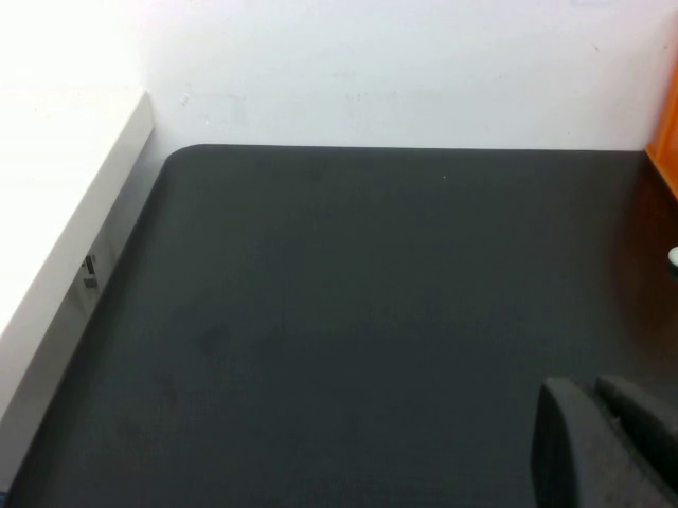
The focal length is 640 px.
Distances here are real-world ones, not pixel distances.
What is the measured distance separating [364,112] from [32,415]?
0.338m

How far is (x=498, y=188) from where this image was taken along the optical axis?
0.505m

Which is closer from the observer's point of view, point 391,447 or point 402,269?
point 391,447

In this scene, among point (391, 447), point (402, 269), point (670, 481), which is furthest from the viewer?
point (402, 269)

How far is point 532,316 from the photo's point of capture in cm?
39.7

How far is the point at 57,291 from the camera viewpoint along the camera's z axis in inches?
15.12

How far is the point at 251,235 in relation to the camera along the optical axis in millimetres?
460

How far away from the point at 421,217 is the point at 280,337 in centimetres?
15.6

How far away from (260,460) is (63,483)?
9.4 centimetres

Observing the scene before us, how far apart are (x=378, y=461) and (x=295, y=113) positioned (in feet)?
1.063

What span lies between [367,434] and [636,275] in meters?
0.221

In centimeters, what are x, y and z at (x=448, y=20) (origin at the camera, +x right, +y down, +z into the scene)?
(8.7, -18.5, 49.0)

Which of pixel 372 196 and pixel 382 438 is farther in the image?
pixel 372 196

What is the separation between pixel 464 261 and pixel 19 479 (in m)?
0.292

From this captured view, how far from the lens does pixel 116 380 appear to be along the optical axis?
1.177 ft

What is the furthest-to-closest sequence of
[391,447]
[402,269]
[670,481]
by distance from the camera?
[402,269], [391,447], [670,481]

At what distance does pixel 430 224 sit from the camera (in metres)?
0.470

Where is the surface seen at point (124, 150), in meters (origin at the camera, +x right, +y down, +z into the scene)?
(-0.162, -0.086, 0.496)

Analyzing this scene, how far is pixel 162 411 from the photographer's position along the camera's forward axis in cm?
34.3

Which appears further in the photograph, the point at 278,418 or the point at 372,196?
the point at 372,196

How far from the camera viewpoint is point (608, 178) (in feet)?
1.698

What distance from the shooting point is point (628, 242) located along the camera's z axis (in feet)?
1.487

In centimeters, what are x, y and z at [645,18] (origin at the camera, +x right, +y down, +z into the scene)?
(23.3, -18.3, 48.2)
